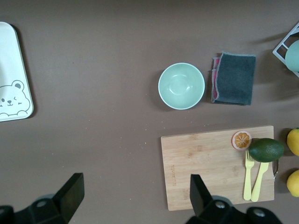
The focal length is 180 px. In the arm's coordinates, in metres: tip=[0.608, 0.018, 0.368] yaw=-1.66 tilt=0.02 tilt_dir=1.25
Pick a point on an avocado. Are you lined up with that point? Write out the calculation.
Avocado: pixel (265, 149)
Spot straight below the gripper: (147, 119)
Gap right in the picture ~ 0.308 m
Gap up in the picture ~ -0.075 m
Picture right, in the arm's axes = (cos(yaw), sin(yaw)) = (cos(-1.66), sin(-1.66)) = (-0.089, -0.996)
Picture up, in the arm's axes = (-sin(yaw), cos(yaw)) = (0.996, -0.089)
Move = gap right * picture right + gap up * picture up = 0.308 * (-0.089, -0.996) + (-0.075) * (0.996, -0.089) = (-0.102, -0.300) m
Goal = tip + move = (0.608, 0.018) + (-0.102, -0.300) = (0.506, -0.282) m
Distance to move = sqrt((-0.102)**2 + (-0.300)**2) = 0.317 m
Lined up (within 0.02 m)? 0.317 >= 0.02, so no
